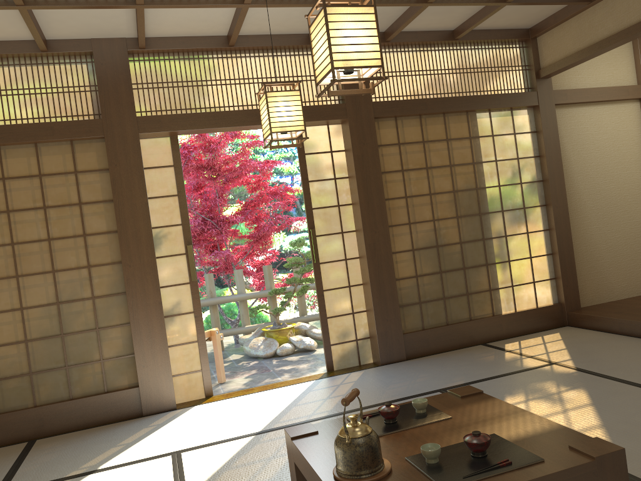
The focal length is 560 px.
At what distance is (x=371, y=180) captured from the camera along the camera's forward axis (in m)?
4.99

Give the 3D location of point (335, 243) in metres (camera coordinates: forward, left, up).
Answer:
(5.09, -0.13, -0.03)

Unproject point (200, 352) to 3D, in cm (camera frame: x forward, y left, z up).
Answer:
(471, 102, -95)

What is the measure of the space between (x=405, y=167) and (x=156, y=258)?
238cm

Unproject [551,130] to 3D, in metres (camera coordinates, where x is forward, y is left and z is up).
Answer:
(5.57, -2.32, 1.10)

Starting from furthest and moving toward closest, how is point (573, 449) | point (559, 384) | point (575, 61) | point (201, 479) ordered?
point (575, 61)
point (559, 384)
point (201, 479)
point (573, 449)

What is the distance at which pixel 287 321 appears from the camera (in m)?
7.47

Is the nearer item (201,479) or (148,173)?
(201,479)

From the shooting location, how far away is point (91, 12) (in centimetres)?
391

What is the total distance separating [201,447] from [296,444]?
1333mm

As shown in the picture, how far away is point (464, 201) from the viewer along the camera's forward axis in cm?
537

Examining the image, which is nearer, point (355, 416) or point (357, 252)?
point (355, 416)

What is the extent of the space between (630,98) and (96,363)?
229 inches

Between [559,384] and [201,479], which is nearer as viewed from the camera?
[201,479]

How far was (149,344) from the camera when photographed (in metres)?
4.41

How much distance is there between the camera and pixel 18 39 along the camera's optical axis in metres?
4.18

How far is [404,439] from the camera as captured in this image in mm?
2306

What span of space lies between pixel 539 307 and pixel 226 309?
6776 millimetres

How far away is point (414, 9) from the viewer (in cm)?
451

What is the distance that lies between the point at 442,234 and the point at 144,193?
107 inches

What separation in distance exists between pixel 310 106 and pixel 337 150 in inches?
19.5

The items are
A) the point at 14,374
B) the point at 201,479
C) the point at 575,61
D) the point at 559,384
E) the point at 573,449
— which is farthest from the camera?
the point at 575,61

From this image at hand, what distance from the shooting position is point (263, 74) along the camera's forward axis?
15.8ft
